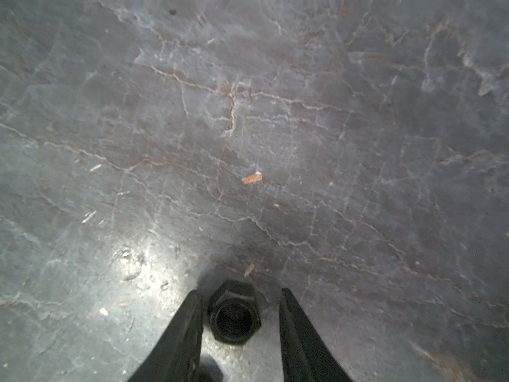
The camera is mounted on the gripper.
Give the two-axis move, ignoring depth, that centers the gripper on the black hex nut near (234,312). 0.004 m to the left; 0.001 m down.
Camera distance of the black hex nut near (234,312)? 0.094 m.
